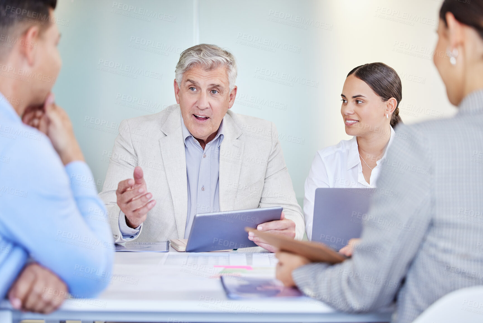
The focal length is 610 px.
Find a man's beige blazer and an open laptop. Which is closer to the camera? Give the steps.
Man's beige blazer: at (168, 171), depth ≈ 181.8 cm
Open laptop: at (339, 215), depth ≈ 147.2 cm
Comparison: 147.2 < 181.8
Answer: open laptop
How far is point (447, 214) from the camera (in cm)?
107.6
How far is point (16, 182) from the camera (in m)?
1.057
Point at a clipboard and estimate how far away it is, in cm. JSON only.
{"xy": [301, 247], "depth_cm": 115.8}
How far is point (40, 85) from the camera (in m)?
1.128
